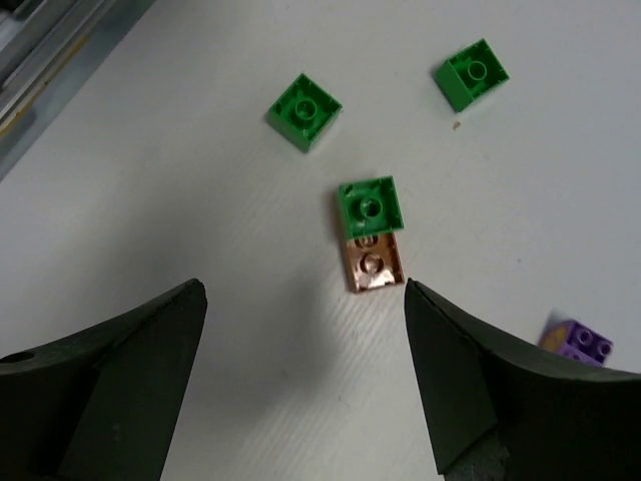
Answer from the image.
I want to know how far the spot at pixel 198,73 is from the camera. A rough figure will do. 25 centimeters
Based on this photo, what's the distance between the spot at pixel 342,40 and the spot at pixel 280,417? A rough figure will do. 25 centimeters
Estimate the distance between the camera and the spot at pixel 36,192. A rough figure will do. 23 centimeters
Distance between the spot at pixel 36,192 and the spot at pixel 590,164 please
A rough figure will do. 37 centimeters
